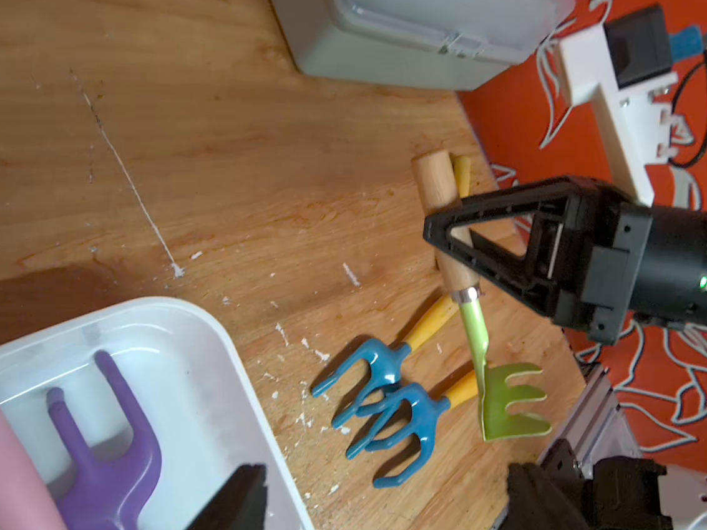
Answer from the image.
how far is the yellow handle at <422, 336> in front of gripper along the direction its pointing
313 mm.
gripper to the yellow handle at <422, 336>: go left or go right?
Right.
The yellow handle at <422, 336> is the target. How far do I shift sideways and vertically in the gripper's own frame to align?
Right 46 mm; down 209 mm.
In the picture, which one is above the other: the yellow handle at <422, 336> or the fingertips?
The yellow handle at <422, 336>.
